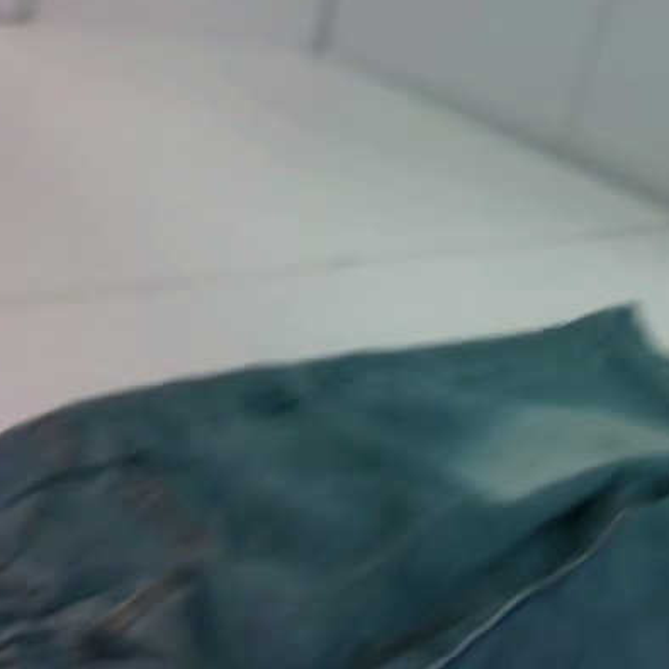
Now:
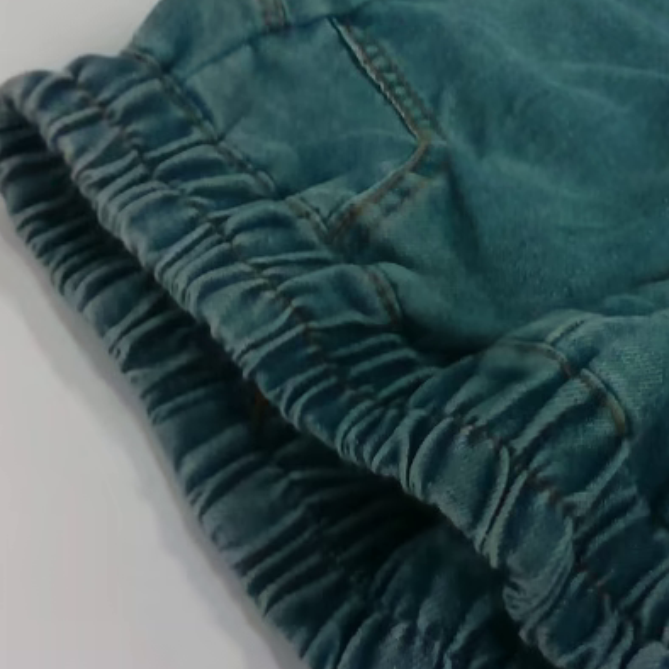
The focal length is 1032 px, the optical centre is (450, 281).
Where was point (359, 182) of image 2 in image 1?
[119, 595]
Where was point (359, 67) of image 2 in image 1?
[134, 501]
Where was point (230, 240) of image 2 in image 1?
out of view
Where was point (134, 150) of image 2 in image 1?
out of view
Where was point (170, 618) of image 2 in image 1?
out of view
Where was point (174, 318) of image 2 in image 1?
out of view
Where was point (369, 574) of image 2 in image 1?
out of view
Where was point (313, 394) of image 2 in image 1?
out of view
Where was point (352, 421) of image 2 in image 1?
out of view
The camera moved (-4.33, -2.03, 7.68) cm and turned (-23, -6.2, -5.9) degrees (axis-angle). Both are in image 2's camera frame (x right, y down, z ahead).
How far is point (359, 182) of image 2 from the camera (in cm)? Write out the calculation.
In image 1: (119, 595)
Lens distortion: small
Without the rotation = (119, 595) rotated by (23, 6.2, 5.9) degrees = (240, 141)
Shift in x = 240 − 359 = -119 px
Pixels from centre = 240 − 450 = -210 px
Depth = (focal length × move right − pixels from centre × move ahead) ÷ shift = (1032 × (-4.33) − (-210) × 7.68) ÷ (-119) = (-4468.56 − (-1612.8)) ÷ (-119) = -2855.76 ÷ (-119) = 24.0 cm
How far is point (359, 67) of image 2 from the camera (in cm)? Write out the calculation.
In image 1: (134, 501)
Lens distortion: small
Without the rotation = (134, 501) rotated by (23, 6.2, 5.9) degrees = (254, 54)
Shift in x = 254 − 359 = -105 px
Pixels from centre = 254 − 450 = -196 px
Depth = (focal length × move right − pixels from centre × move ahead) ÷ shift = (1032 × (-4.33) − (-196) × 7.68) ÷ (-105) = (-4468.56 − (-1505.28)) ÷ (-105) = -2963.28 ÷ (-105) = 28.2 cm
